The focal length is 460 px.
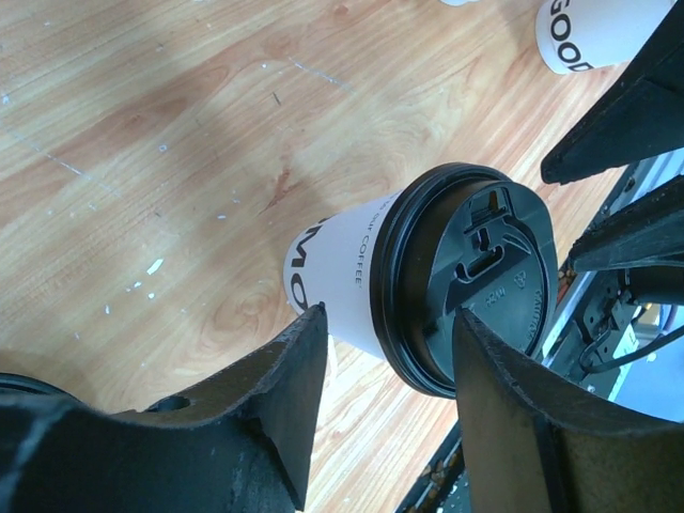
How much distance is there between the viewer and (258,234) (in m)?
0.245

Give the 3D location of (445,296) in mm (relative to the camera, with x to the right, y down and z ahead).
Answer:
(35, 13, 151)

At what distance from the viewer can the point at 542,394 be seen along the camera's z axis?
3.02 inches

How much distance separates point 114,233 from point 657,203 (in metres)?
0.207

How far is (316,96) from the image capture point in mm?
263

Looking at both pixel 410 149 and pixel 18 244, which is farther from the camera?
pixel 410 149

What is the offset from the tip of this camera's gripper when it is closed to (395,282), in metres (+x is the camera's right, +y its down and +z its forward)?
(0.003, -0.010, 0.005)

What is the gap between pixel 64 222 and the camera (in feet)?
0.664

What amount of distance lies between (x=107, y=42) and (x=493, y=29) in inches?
10.37

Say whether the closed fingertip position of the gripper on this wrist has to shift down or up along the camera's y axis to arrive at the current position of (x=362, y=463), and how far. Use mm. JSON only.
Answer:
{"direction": "down", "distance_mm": 107}

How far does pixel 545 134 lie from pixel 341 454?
0.980 ft

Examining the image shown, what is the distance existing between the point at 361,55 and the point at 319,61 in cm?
3.1

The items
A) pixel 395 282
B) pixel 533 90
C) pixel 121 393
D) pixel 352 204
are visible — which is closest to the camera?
pixel 395 282

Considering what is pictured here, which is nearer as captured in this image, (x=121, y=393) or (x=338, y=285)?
(x=338, y=285)

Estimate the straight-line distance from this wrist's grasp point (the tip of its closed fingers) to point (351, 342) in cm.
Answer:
4.8

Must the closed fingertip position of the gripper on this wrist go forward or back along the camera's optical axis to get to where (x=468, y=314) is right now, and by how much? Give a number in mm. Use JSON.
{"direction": "back", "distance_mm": 21}

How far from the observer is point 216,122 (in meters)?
0.234

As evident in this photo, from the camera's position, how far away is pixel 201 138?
0.230 meters

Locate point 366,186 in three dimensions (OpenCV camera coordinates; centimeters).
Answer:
(1.5, -4.2, 28.0)

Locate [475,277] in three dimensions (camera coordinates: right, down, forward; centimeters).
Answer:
(4.7, 0.7, 15.9)

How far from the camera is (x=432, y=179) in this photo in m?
0.162

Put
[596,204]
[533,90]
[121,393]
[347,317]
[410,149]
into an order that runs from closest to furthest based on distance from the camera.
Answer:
[347,317], [121,393], [410,149], [533,90], [596,204]

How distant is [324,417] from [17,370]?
14.4cm

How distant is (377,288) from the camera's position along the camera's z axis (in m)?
0.155

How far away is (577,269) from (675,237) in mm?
29

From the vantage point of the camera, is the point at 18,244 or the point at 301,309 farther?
the point at 301,309

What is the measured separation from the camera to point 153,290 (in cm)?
21.9
